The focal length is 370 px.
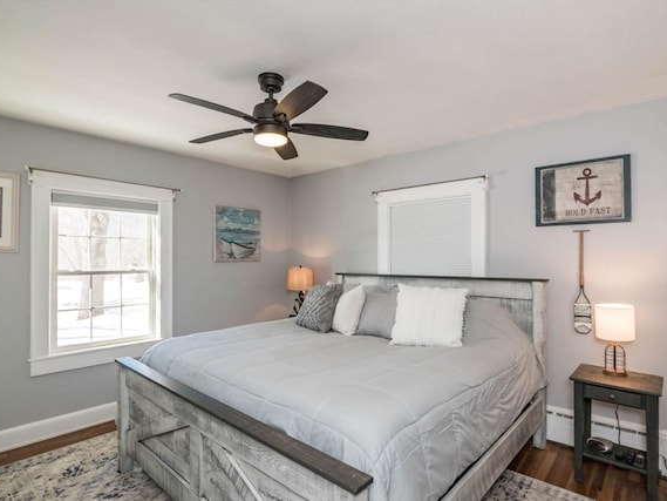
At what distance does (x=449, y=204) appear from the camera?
351cm

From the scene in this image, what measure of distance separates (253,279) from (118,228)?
156 cm

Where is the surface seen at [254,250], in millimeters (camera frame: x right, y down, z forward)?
(-960, 0, 4584)

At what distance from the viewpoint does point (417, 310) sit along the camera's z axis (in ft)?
8.84

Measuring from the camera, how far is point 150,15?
168 cm

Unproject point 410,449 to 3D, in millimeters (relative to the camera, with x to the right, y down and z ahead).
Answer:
(288, 740, 1379)

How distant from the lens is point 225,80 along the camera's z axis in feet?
7.45

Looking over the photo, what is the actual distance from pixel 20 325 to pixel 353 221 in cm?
314

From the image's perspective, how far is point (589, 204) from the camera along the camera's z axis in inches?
109

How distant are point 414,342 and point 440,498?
3.72 feet

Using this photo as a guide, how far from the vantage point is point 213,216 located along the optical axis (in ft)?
13.8

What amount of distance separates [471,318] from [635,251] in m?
1.21

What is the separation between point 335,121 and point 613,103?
199 centimetres

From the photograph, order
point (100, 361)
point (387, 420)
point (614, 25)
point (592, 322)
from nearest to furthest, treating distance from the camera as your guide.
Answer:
point (387, 420), point (614, 25), point (592, 322), point (100, 361)

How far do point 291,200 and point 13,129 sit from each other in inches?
112

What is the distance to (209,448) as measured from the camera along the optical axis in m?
1.73

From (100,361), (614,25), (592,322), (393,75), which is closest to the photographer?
(614,25)

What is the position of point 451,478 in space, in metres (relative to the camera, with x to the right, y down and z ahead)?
(0.50, 0.96, 1.56)

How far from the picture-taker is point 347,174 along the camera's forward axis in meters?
4.39

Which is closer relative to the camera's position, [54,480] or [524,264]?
[54,480]

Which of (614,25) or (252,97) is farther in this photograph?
(252,97)

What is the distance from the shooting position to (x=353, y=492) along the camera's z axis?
111 centimetres
